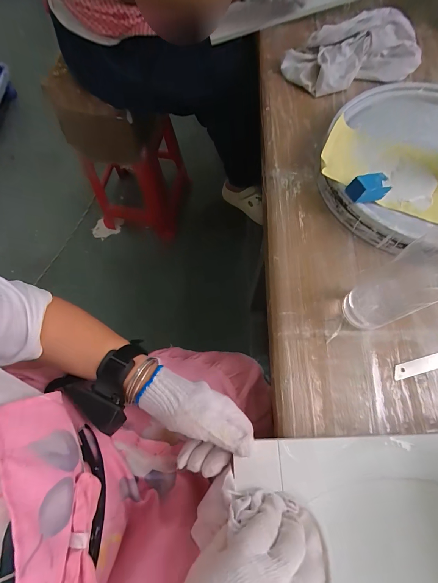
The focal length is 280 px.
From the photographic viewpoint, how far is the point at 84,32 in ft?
2.102

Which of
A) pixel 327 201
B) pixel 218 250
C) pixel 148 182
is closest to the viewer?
pixel 327 201

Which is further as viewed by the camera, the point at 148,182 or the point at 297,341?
the point at 148,182

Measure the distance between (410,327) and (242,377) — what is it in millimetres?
231

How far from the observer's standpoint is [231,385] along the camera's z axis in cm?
40.1

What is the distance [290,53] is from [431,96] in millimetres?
241

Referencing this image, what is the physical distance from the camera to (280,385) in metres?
0.341

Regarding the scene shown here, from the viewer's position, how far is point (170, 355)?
18.19 inches

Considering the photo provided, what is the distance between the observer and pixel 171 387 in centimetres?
30.1

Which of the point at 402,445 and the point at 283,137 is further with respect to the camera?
the point at 283,137

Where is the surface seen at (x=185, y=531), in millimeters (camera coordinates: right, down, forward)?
(-41, 295, 330)

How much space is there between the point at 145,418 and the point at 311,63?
63.8 centimetres

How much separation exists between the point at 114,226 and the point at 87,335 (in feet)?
3.687

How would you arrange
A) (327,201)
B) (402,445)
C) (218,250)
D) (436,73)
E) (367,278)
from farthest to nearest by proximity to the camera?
(218,250)
(436,73)
(327,201)
(367,278)
(402,445)

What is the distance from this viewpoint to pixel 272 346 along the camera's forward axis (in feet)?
1.176

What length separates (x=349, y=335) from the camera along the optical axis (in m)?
0.354

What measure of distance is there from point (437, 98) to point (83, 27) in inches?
28.30

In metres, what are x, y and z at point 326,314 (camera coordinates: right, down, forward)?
(0.139, 0.030, 0.363)

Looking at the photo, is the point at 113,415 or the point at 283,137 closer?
the point at 113,415

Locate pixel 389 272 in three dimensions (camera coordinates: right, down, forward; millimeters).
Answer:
(228, -24, 377)

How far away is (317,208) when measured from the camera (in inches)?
16.69

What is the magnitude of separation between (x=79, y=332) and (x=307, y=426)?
0.957 ft

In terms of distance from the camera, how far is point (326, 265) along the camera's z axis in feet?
1.262
